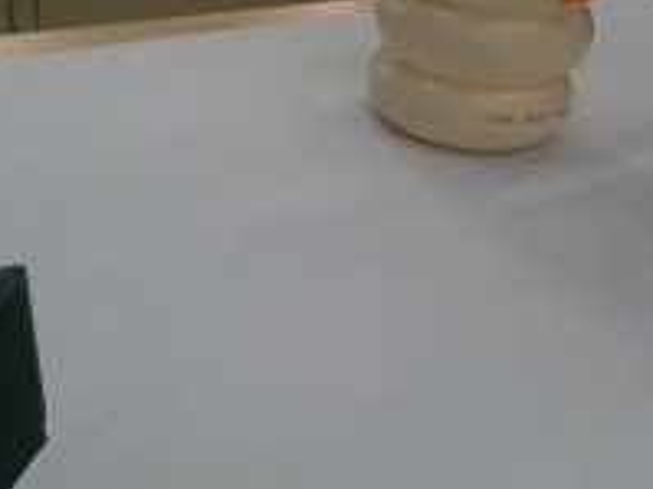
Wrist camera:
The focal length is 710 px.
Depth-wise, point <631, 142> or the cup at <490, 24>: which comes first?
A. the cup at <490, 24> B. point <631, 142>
A.
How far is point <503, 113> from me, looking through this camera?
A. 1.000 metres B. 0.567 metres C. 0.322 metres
C.
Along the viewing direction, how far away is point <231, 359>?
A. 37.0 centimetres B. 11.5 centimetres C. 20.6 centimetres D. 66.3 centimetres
C.
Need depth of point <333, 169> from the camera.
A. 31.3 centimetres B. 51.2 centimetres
A.
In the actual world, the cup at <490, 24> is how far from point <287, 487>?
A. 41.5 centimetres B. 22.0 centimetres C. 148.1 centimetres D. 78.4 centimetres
B.
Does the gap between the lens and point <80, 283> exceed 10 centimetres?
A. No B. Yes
B.
